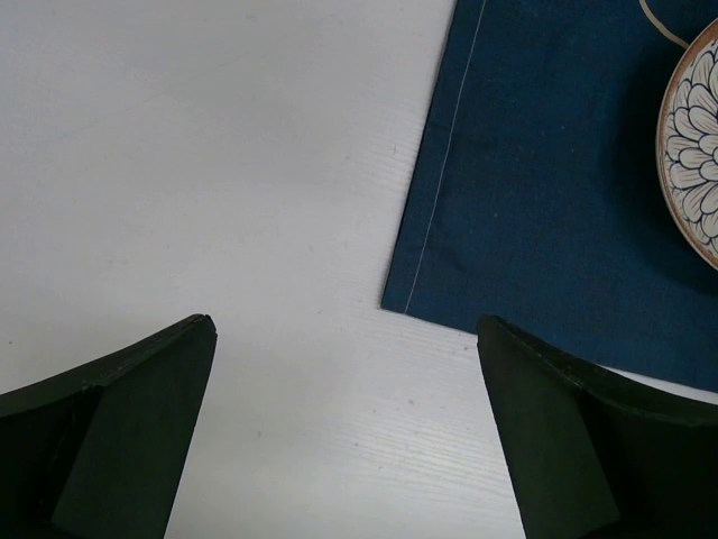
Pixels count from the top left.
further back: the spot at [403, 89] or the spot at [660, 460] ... The spot at [403, 89]
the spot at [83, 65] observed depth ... 29.4 cm
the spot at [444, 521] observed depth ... 33.1 cm
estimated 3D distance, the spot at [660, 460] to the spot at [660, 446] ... 0.2 cm
